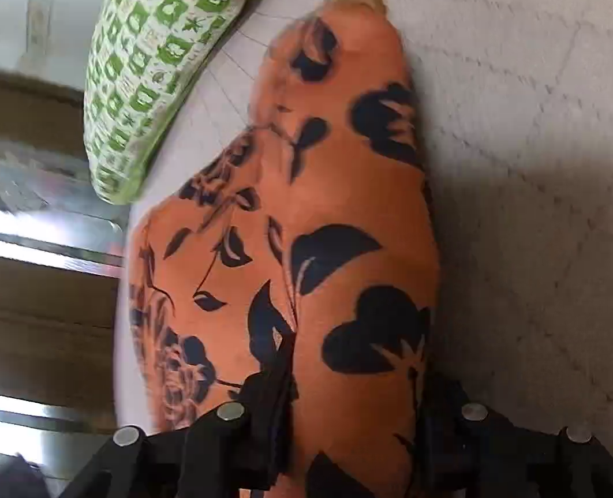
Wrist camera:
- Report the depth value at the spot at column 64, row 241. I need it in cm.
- 87 cm
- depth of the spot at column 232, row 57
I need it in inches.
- 15 in
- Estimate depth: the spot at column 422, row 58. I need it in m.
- 0.13 m
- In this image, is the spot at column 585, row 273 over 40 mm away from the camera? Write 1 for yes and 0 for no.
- 1
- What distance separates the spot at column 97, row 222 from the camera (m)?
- 0.95 m
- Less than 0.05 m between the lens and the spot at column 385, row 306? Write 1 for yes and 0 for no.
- 0
